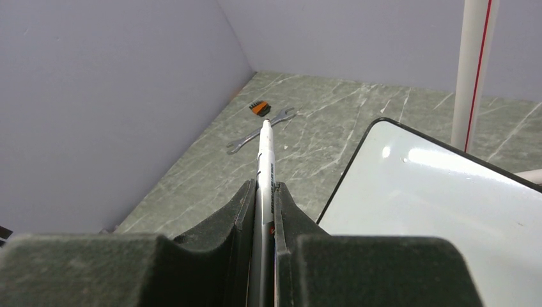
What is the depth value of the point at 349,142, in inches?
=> 25.5 inches
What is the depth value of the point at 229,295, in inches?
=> 2.6 inches
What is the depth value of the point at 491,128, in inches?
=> 21.1 inches
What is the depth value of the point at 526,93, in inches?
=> 21.1 inches
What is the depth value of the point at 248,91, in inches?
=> 37.5 inches
